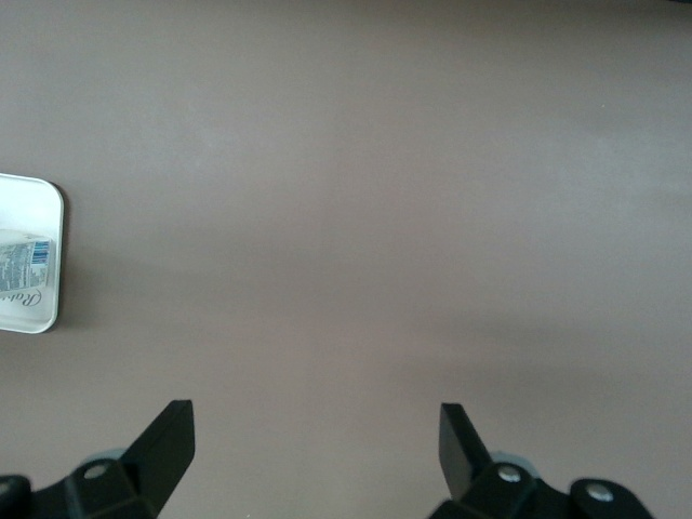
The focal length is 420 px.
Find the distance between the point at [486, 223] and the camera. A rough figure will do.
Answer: Approximately 0.58 m.
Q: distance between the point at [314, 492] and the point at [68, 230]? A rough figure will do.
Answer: Around 0.53 m.
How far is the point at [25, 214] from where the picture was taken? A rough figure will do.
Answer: About 0.58 m from the camera.
